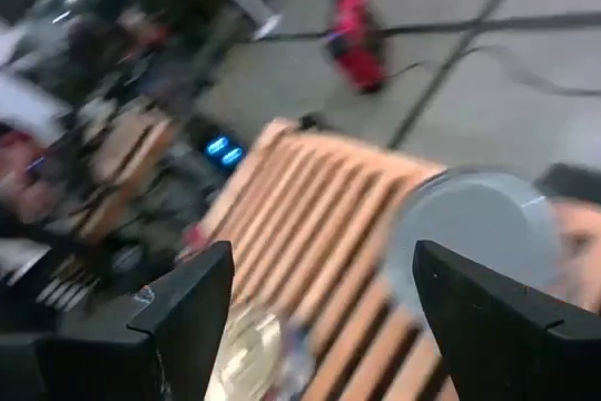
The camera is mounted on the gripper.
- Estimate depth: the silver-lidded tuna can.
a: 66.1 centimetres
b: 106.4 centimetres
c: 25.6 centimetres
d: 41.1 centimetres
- c
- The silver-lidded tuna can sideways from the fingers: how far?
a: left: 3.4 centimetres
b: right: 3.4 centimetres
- a
